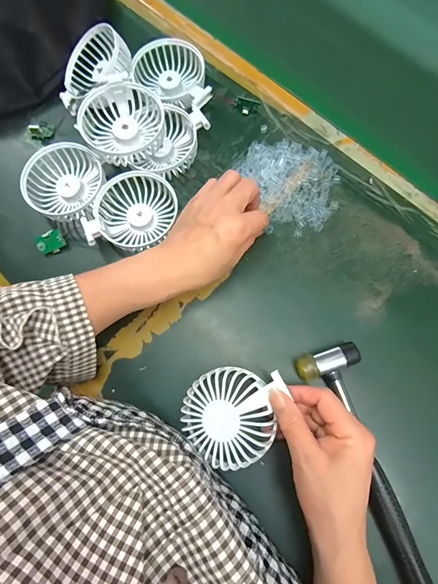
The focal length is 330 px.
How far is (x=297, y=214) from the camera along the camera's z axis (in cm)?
37.5

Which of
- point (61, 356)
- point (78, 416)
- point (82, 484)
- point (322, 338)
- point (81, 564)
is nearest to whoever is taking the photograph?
point (81, 564)

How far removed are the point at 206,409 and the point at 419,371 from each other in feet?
0.732

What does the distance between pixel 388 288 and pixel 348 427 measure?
6.58 inches

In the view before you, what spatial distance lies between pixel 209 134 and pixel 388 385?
0.354m

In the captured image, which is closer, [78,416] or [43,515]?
[43,515]

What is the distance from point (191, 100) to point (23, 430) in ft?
1.231

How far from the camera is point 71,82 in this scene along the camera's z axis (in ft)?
1.370

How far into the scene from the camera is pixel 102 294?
297 mm

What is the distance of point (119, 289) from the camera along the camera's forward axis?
0.300 m

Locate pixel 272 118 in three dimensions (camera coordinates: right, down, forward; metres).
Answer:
(0.066, -0.214, 0.404)

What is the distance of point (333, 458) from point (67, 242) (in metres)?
0.347

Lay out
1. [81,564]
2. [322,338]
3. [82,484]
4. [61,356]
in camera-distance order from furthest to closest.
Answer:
1. [322,338]
2. [61,356]
3. [82,484]
4. [81,564]

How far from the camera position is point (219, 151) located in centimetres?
40.3

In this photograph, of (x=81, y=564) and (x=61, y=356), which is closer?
(x=81, y=564)

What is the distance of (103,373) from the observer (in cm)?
34.3

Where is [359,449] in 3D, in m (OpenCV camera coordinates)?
(0.107, 0.120, 0.249)

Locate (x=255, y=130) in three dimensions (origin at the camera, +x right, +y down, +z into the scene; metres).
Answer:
(0.046, -0.200, 0.406)

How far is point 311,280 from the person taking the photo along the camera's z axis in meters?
0.359

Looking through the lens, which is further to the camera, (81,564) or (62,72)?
(62,72)

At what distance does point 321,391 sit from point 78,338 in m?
0.215

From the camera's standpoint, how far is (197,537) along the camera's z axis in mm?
187

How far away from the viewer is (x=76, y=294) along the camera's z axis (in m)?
0.291
